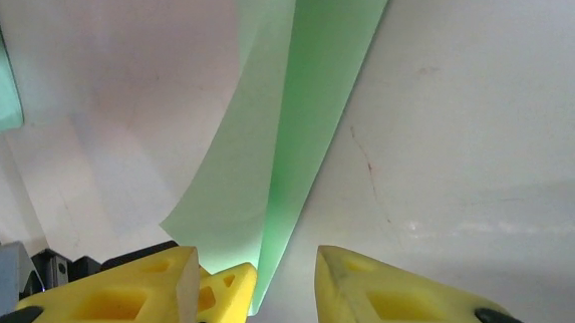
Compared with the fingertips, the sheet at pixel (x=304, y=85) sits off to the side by 2.0cm right.
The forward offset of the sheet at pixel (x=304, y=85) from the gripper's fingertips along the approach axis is 9.1cm.
